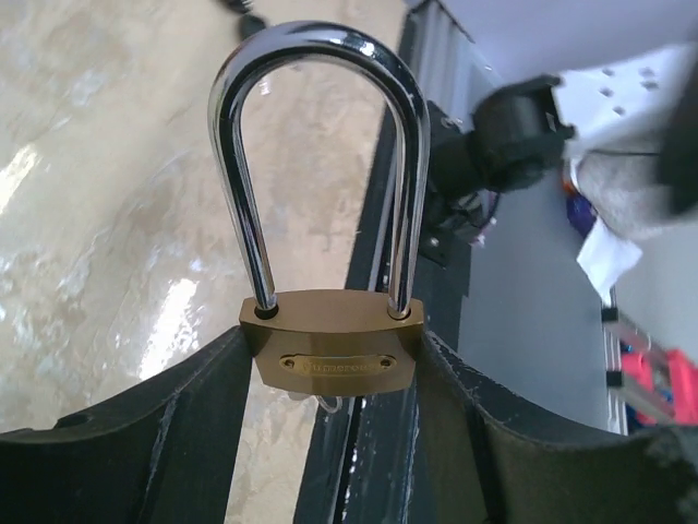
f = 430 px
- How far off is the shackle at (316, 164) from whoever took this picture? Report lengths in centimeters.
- 37.6 cm
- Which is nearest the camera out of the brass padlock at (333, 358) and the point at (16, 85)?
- The brass padlock at (333, 358)
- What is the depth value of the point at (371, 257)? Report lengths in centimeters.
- 39.6 cm
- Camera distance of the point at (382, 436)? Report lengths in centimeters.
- 35.1 cm
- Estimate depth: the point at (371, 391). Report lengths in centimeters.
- 14.8 cm
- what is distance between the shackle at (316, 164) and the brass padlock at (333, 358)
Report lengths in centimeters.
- 26.9 cm
